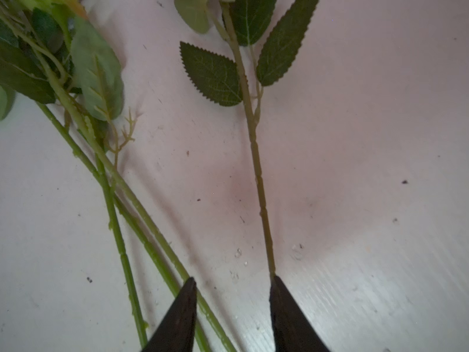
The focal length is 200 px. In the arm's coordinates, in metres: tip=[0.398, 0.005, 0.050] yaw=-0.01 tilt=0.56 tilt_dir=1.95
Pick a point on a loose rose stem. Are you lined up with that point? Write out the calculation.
Loose rose stem: at (259, 182)
Spot straight below the gripper: (241, 257)
Offset right in the image ≈ 0.013 m
Offset up in the image ≈ 0.047 m
Image right, in the arm's axes = (cos(yaw), sin(yaw)) = (cos(-0.01), sin(-0.01)) = (1.000, -0.010)
Image up, in the arm's axes = (-sin(yaw), cos(yaw)) = (0.010, 1.000)
Move = offset right · image right + offset up · image up = 0.013 · (1.000, -0.010) + 0.047 · (0.010, 1.000) = (0.013, 0.047) m
Goal = tip + move = (0.398, 0.005) + (0.013, 0.047) = (0.411, 0.052) m
Length of the move = √(0.013² + 0.047²) = 0.049 m
Lined up (within 0.02 m)? 0.049 ≥ 0.02, so no
